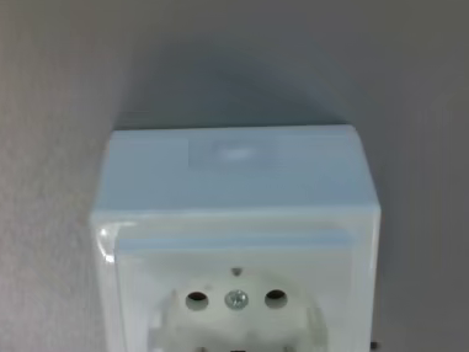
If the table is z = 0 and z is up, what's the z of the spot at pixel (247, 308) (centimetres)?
~3.2 centimetres.

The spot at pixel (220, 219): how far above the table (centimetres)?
~4.3 centimetres.

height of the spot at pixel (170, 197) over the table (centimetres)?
~3.6 centimetres.

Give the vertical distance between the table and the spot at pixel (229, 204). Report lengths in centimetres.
~3.9 centimetres.

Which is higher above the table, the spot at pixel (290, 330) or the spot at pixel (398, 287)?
The spot at pixel (290, 330).

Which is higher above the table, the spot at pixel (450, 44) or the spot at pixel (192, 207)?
The spot at pixel (192, 207).

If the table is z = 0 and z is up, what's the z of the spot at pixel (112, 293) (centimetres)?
~4.6 centimetres.

